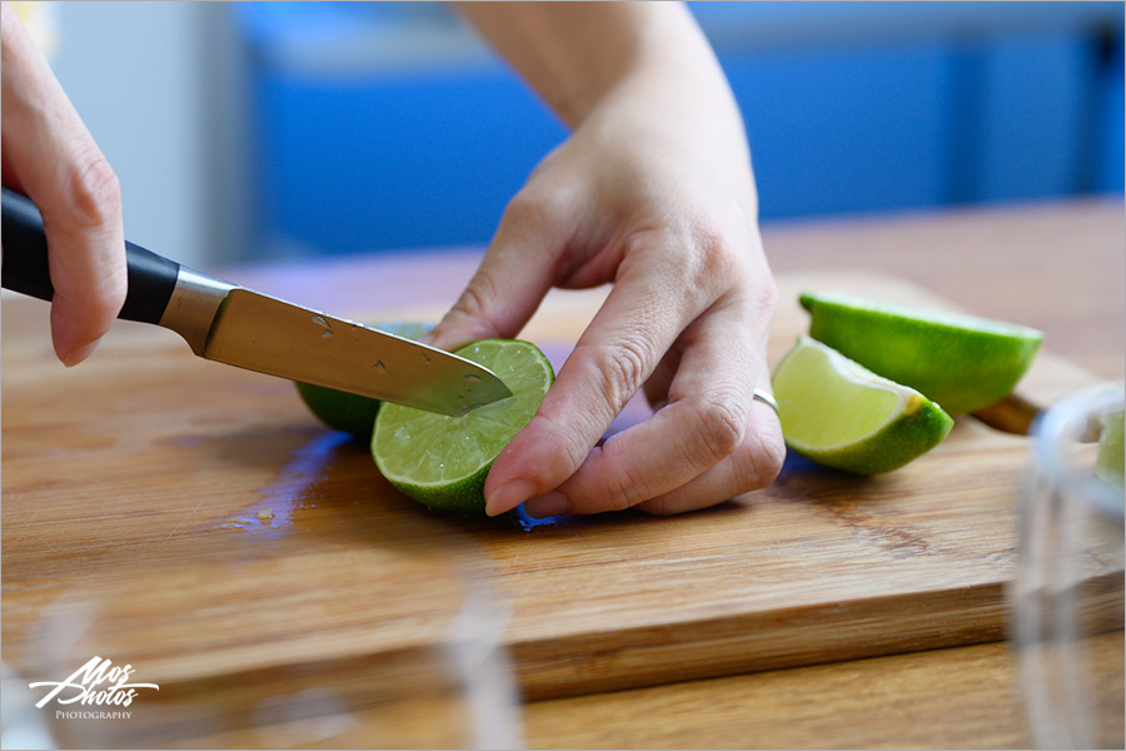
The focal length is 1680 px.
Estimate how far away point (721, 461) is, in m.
0.400
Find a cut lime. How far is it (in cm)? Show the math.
Location: (926, 348)
Opposite edges: (803, 306), (1024, 373)
Span in pixels = √((1024 - 803)² + (373 - 306)²) = 231 px
Physical span ≈ 6.1 cm
Depth = focal length · physical span / span in pixels = 1680 · 6.1 / 231 = 44.4 cm
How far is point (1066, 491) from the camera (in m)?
0.273
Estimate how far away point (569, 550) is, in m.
0.381
